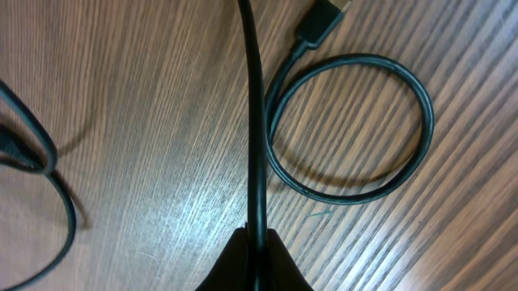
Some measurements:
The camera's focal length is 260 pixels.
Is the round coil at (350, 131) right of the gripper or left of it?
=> Right
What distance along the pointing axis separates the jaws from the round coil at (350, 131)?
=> ~6.7 cm
